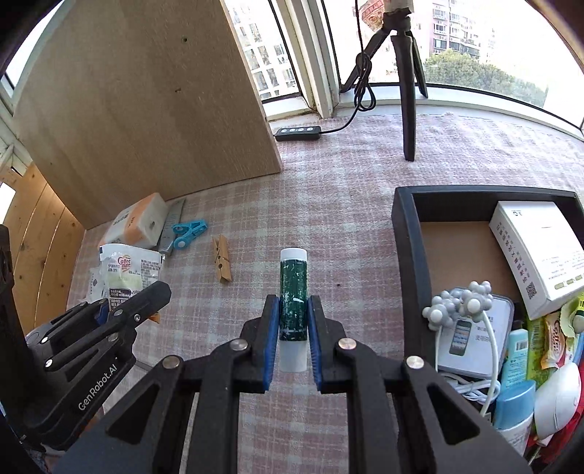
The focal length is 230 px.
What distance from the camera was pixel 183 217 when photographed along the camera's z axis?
11.80 inches

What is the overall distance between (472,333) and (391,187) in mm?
174

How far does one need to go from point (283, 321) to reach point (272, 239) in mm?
138

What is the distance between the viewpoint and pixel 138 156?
0.840 feet

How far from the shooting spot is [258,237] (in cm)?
24.9

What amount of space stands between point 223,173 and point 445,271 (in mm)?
289

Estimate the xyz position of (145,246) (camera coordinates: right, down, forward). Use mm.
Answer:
(-197, 4, 256)

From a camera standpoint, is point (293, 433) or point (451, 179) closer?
point (293, 433)

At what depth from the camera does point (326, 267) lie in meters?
0.214

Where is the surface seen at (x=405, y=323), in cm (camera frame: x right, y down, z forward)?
(9.7, 6.9, 16.7)

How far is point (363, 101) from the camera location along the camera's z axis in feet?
0.981

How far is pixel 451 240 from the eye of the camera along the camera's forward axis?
0.187 m

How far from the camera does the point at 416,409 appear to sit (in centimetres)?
4.5

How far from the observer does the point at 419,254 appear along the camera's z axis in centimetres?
14.9

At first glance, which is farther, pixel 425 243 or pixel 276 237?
pixel 276 237

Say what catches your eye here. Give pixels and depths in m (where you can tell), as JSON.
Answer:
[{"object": "sachet", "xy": [130, 274], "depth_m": 0.133}, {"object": "black tray", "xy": [405, 255], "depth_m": 0.171}, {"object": "green glue stick", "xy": [293, 295], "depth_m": 0.117}, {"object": "wooden clothespin", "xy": [222, 263], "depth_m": 0.234}, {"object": "white box", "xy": [540, 252]}]

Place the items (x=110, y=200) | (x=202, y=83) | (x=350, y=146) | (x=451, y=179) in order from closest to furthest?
(x=202, y=83), (x=451, y=179), (x=350, y=146), (x=110, y=200)

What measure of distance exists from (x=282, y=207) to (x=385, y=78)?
0.300 metres
